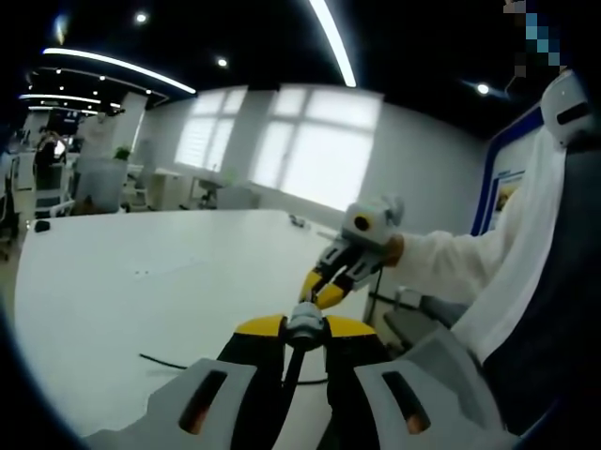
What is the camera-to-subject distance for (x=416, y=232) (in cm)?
219.5

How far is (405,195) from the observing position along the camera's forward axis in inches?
86.86

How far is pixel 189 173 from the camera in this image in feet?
10.840

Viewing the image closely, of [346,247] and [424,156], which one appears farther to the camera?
[424,156]

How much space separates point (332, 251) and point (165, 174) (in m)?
3.168

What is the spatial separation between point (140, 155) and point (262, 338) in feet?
20.826

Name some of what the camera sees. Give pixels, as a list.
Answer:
- cable gland [305,324]

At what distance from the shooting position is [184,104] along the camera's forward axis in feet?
10.823

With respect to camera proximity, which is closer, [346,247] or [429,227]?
[346,247]

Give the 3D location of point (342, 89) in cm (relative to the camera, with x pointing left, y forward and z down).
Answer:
(-54.4, 230.2, -194.8)

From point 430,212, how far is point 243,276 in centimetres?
232.6

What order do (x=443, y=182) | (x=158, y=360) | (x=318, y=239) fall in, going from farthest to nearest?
(x=443, y=182) > (x=318, y=239) > (x=158, y=360)

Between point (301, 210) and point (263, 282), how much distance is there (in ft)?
6.691

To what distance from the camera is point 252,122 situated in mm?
2784

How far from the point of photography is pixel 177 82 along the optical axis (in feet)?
7.822

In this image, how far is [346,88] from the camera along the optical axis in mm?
2282

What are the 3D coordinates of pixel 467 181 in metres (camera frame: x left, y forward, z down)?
(-2.118, 1.889, -0.586)

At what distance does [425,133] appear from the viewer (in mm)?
2017
